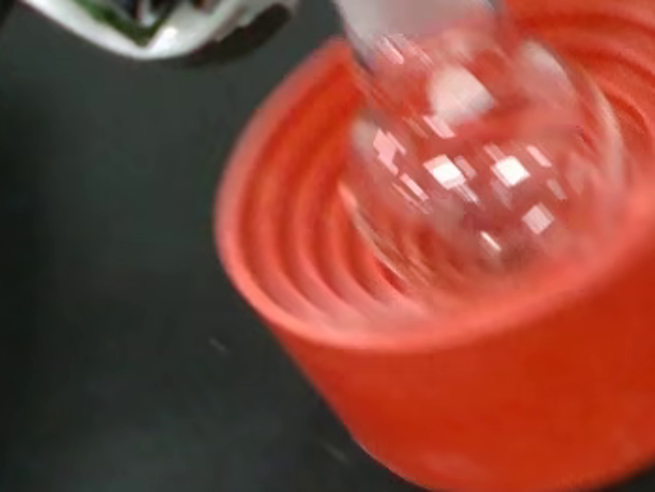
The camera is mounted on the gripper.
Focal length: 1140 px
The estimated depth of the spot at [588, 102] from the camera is 194 mm.
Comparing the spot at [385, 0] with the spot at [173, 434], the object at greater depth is the spot at [173, 434].
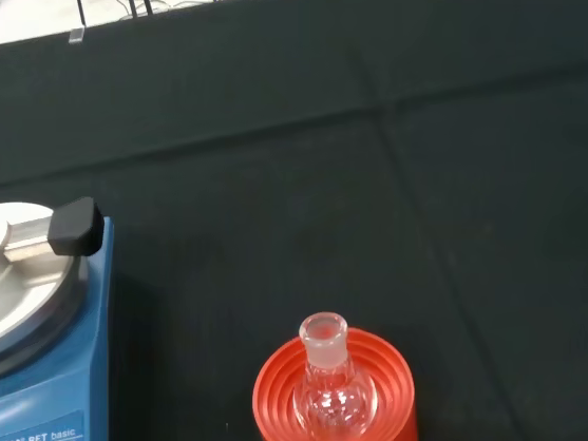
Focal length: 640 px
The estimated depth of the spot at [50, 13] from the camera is 2750 mm.
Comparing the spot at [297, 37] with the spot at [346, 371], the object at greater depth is the spot at [297, 37].
